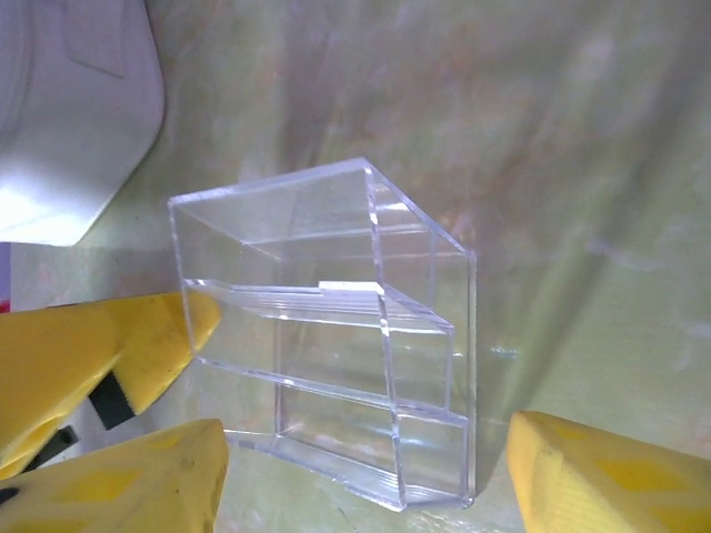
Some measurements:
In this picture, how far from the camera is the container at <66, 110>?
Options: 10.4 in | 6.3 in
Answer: 10.4 in
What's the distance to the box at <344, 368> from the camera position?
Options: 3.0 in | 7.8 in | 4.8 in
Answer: 7.8 in
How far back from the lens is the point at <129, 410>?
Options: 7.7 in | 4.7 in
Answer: 7.7 in
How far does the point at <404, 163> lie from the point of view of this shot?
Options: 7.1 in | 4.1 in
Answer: 7.1 in
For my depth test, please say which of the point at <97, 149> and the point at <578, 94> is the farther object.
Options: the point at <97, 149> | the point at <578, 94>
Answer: the point at <97, 149>
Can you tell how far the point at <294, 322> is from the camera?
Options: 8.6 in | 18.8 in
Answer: 8.6 in
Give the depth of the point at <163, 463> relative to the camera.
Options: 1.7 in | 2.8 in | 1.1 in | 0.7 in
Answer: 2.8 in
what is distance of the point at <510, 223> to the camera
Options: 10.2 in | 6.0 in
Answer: 6.0 in
